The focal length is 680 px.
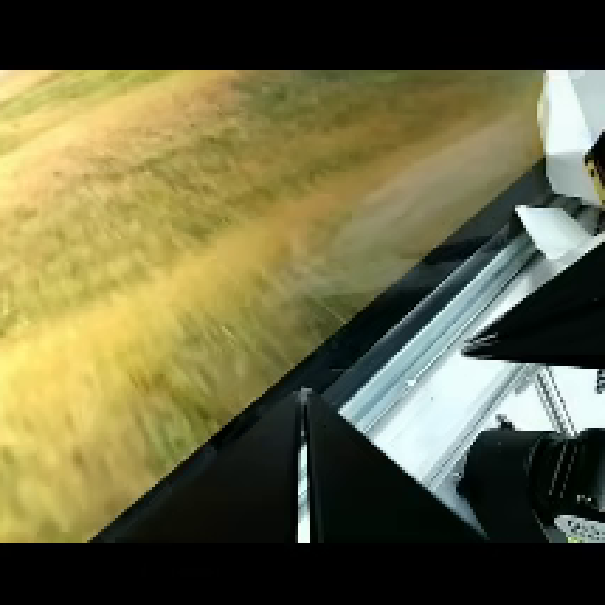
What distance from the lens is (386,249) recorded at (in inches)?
25.88

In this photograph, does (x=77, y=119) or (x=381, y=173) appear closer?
(x=77, y=119)

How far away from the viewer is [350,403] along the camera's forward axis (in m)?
0.591

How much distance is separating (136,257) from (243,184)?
12.0cm

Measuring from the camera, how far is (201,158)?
0.534m

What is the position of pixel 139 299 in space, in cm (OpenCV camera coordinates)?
(-11.7, -0.2, 48.2)

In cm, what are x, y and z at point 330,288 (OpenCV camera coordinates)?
(2.5, -1.2, 60.2)

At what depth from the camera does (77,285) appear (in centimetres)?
45.4

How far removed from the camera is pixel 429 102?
2.399 feet

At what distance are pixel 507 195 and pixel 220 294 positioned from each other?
430mm

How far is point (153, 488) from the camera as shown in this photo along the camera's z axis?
46.6 cm

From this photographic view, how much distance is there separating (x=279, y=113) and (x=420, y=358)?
26.4 centimetres

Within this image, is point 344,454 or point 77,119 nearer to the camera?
point 344,454

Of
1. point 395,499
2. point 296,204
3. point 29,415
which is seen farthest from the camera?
point 296,204

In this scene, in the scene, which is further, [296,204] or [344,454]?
[296,204]

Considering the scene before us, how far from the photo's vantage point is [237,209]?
549 millimetres

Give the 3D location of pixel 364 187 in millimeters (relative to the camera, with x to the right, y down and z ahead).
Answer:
(59, -110, 648)

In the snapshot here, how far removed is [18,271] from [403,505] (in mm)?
381

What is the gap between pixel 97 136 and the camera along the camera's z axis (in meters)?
0.480

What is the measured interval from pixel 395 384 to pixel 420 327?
72 mm

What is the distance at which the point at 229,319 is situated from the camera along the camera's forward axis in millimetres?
528

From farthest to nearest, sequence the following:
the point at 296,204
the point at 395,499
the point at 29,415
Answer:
the point at 296,204
the point at 29,415
the point at 395,499

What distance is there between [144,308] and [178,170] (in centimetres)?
11.3
